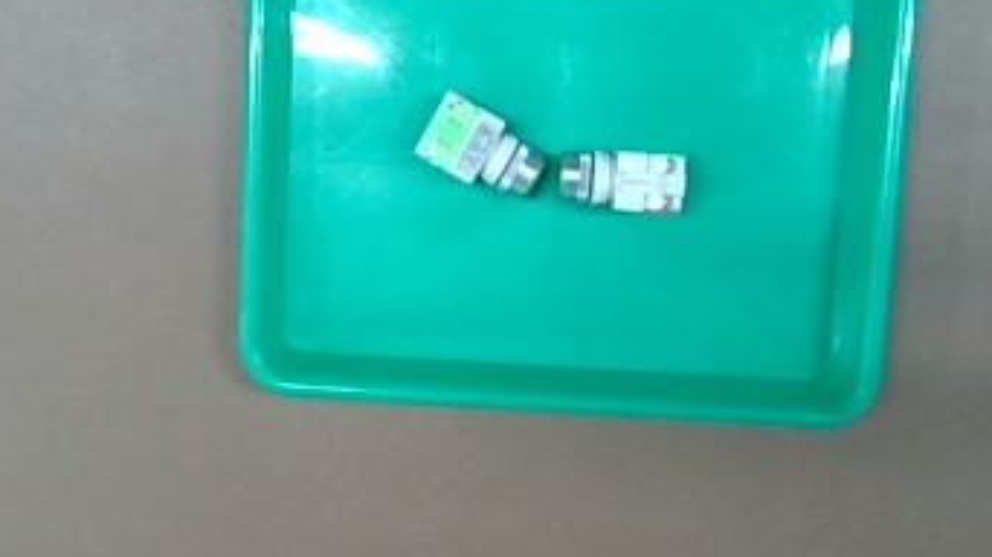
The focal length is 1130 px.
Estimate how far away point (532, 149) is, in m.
0.60
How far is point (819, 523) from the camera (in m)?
0.61
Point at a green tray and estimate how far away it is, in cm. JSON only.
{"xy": [744, 53], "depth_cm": 58.6}
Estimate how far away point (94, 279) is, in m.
0.64
